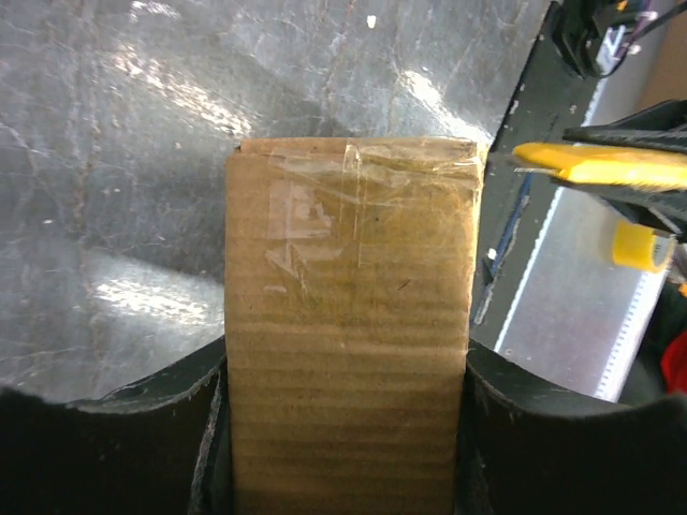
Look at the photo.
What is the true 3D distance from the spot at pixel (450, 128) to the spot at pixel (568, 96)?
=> Looks like 16.8 cm.
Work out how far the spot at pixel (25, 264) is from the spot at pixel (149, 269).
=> Roughly 4.8 cm in a straight line.
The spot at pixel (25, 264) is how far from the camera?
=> Somewhere near 17.0 cm.
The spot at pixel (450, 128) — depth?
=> Estimated at 30.8 cm.
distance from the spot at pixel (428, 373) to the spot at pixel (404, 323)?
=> Close to 1.2 cm.
